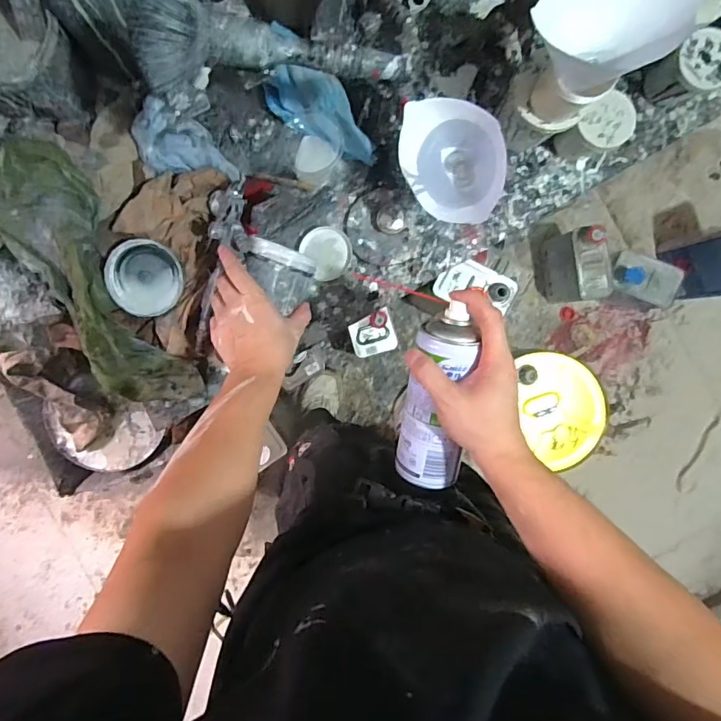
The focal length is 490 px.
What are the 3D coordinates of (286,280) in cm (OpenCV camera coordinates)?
(-8.9, -9.5, 56.9)

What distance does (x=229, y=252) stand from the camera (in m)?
0.557

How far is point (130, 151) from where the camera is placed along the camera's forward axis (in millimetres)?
581

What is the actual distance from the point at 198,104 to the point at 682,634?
0.554 metres

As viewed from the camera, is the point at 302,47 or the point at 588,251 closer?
the point at 302,47

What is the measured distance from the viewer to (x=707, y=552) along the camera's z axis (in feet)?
4.455

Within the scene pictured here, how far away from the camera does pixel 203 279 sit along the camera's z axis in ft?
2.036

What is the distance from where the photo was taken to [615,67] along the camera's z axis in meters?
0.494

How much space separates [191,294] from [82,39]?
0.316m

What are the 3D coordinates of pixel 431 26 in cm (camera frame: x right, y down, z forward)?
(9.1, -43.7, 63.4)

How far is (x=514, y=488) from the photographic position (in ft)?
1.378

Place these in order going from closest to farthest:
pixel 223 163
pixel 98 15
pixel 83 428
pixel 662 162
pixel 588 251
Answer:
pixel 98 15 → pixel 223 163 → pixel 83 428 → pixel 588 251 → pixel 662 162

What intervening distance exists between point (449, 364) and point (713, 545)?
1309 mm

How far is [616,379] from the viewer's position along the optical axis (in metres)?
1.363

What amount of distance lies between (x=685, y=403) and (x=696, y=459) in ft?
0.479

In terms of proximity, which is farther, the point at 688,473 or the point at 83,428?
the point at 688,473

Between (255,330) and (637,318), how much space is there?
46.40 inches

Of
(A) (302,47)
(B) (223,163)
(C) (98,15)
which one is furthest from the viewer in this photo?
(B) (223,163)

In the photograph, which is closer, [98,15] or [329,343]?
[98,15]

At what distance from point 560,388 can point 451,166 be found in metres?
0.686

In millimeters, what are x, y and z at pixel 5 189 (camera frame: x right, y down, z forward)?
(-429, -206, 544)

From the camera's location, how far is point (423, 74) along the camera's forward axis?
0.642m

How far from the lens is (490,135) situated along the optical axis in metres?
0.519
